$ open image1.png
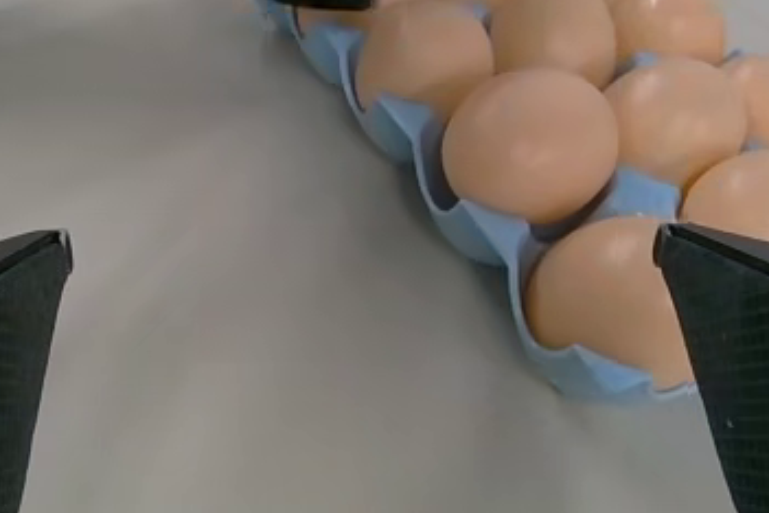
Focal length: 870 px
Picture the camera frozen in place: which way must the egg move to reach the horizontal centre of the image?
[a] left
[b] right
a
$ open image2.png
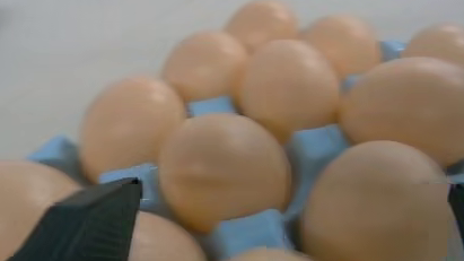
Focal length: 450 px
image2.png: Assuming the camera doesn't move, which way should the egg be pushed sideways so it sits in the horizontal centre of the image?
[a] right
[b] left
a
